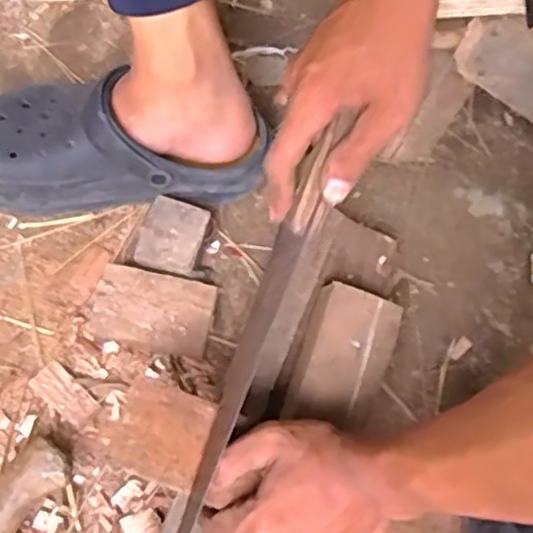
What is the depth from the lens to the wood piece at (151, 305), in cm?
58.5
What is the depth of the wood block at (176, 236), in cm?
61.1
